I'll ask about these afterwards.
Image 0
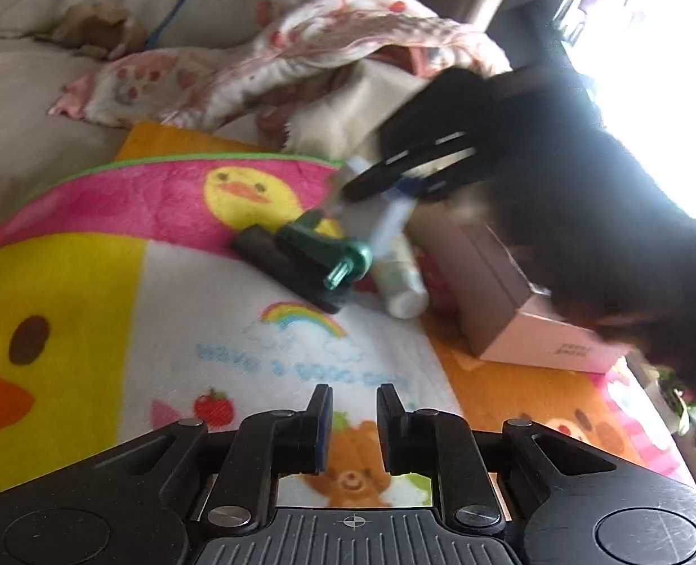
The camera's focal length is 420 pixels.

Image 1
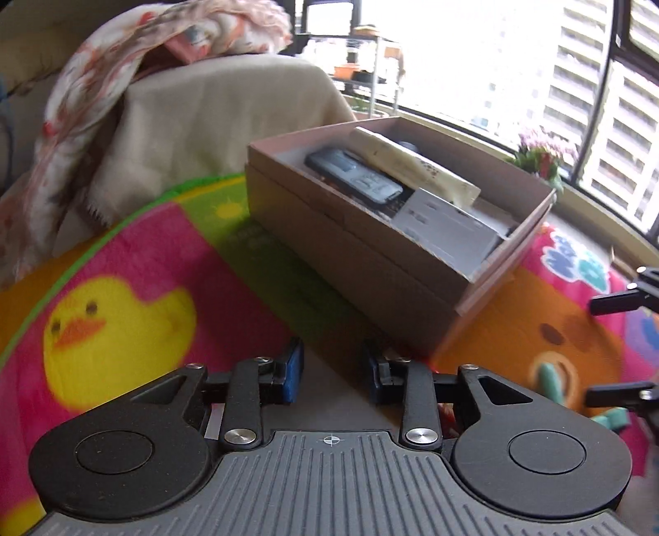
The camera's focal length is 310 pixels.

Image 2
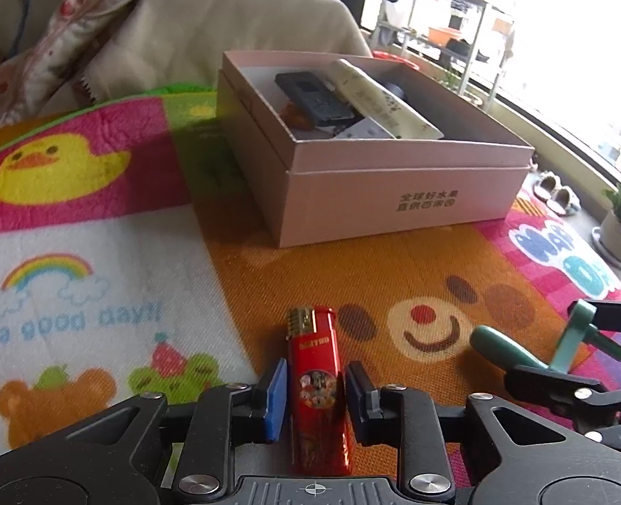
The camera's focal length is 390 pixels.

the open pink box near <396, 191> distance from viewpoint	9.1 inches.
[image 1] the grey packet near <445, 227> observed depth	8.6 inches.
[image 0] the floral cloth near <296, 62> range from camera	17.8 inches.
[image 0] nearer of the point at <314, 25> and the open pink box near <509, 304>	The open pink box near <509, 304>.
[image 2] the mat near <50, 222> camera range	8.4 inches.
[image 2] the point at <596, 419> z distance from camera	4.3 inches.
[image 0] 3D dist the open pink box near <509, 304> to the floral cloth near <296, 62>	14.6 inches.
